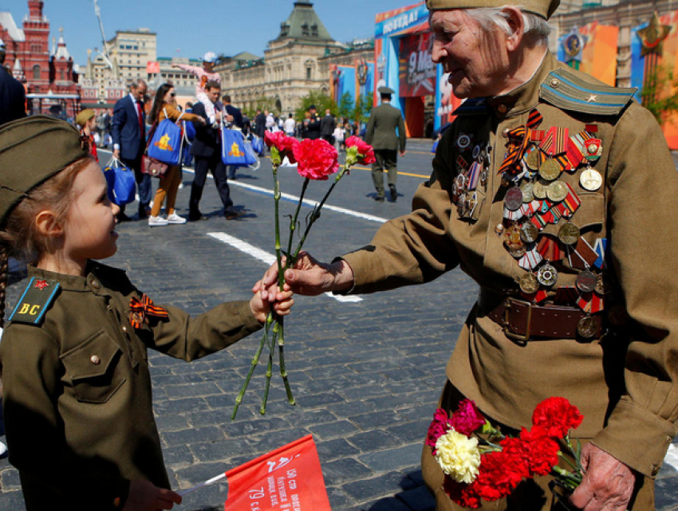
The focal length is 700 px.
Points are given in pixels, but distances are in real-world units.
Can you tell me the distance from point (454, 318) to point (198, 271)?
299 centimetres

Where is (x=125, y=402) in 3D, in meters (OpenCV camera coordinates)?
(-0.59, 0.41, 1.93)

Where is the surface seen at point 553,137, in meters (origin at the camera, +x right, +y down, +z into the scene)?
(0.59, -0.32, 1.90)

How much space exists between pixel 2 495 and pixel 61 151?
6.37 ft

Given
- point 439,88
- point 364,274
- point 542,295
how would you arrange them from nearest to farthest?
point 542,295 < point 364,274 < point 439,88

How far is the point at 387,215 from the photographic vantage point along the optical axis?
11328mm

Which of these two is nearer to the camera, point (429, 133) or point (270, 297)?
point (270, 297)

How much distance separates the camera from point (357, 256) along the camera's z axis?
7.63 ft

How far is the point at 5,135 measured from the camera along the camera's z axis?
6.12ft

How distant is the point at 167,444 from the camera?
11.6 ft

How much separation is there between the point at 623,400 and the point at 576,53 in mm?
48691

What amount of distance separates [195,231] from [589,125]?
8.57 meters

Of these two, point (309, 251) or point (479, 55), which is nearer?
point (479, 55)

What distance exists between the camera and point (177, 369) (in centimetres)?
462

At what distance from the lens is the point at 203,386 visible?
171 inches

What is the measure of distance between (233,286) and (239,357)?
1.96 meters

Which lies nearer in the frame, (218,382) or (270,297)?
(270,297)

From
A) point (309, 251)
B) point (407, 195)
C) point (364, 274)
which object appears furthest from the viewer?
point (407, 195)

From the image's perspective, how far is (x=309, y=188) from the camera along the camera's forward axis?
15180 mm

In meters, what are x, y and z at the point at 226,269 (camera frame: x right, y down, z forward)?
(-1.22, 0.15, 7.56)

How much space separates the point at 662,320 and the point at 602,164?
0.43m

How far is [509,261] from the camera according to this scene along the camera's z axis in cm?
192

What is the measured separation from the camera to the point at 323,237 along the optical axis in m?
9.41
